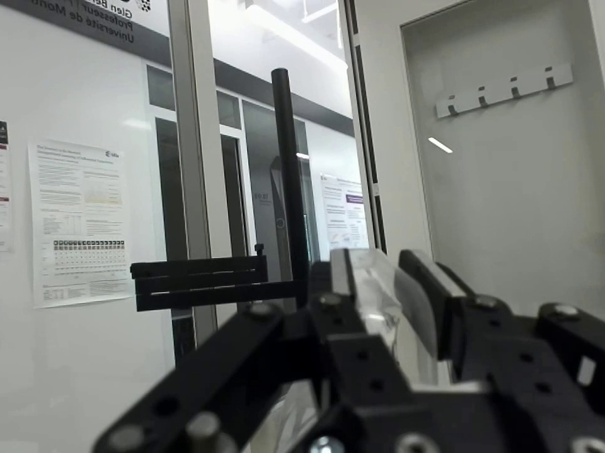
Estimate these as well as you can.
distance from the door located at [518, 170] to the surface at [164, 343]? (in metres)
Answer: Approximately 2.13 m
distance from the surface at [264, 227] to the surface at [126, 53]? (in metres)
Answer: Approximately 1.79 m
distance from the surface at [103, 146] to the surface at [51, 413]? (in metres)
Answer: Approximately 1.41 m
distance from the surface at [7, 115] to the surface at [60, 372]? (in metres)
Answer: Approximately 1.27 m
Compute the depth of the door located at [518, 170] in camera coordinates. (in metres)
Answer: Approximately 1.89 m
